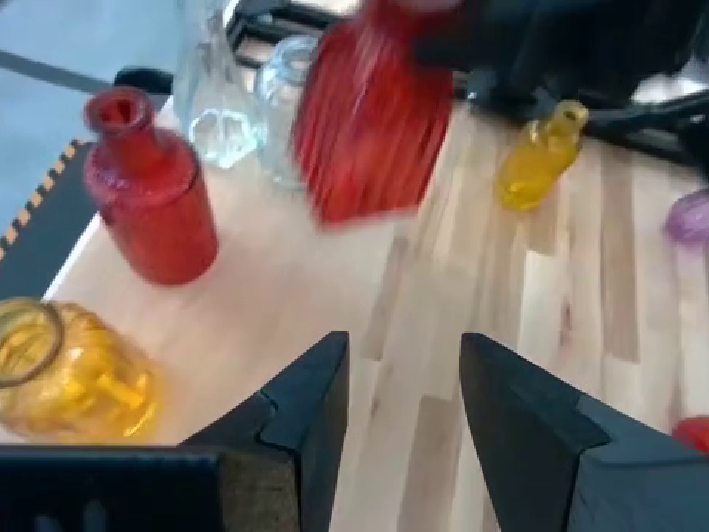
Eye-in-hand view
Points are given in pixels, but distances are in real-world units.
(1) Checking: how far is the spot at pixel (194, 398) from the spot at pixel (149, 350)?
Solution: 4.1 cm
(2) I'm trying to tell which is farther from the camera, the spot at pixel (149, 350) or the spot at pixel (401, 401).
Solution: the spot at pixel (401, 401)
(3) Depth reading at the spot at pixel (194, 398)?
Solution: 28.5 cm
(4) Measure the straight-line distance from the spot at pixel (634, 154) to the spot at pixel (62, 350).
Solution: 69.2 cm
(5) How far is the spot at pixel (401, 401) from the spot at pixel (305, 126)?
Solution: 31.8 cm
